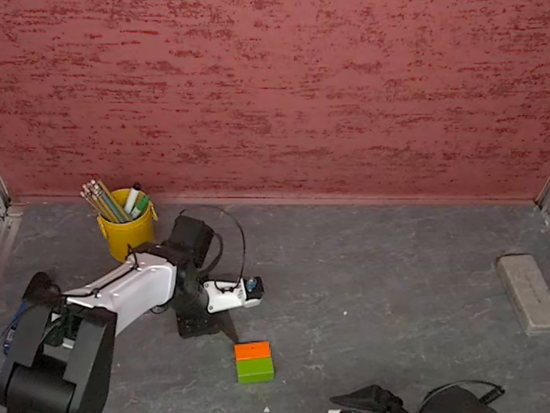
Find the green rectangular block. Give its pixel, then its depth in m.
(248, 372), 0.943 m
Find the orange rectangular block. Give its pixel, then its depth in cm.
(250, 349), 97.7 cm
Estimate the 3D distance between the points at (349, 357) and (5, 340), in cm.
59.0
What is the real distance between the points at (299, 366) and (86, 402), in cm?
50.3
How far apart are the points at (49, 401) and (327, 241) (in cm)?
73.1
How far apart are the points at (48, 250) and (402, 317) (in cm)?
70.8
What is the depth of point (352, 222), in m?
1.206
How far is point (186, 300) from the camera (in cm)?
86.0
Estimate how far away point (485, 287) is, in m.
1.099
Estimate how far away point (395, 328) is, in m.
1.041
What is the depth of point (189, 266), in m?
0.780
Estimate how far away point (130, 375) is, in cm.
97.7
